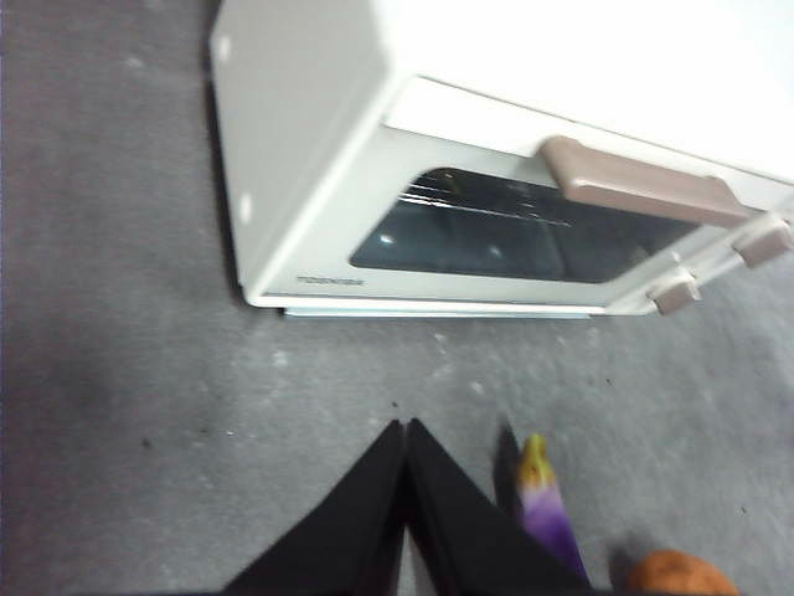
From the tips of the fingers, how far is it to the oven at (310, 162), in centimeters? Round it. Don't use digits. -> Fifteen centimetres
